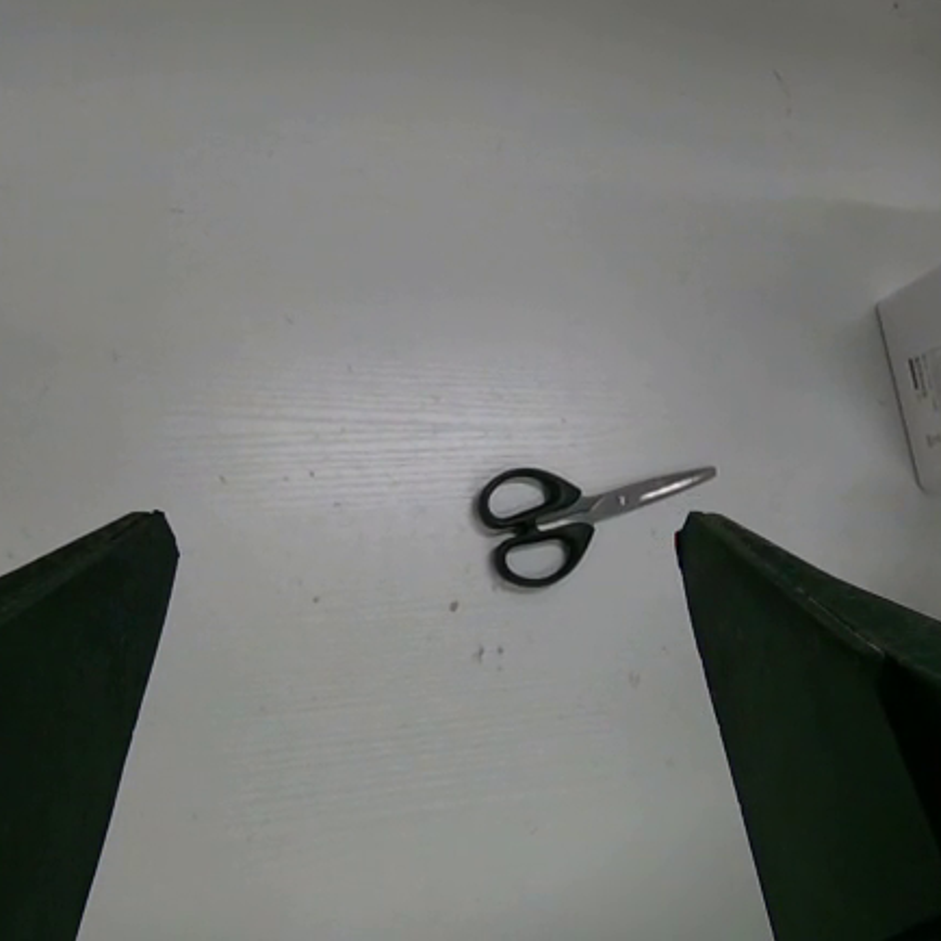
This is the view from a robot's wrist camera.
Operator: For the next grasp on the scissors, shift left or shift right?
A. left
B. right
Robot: B. right
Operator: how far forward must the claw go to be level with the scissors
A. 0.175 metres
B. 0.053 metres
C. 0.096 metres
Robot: A. 0.175 metres
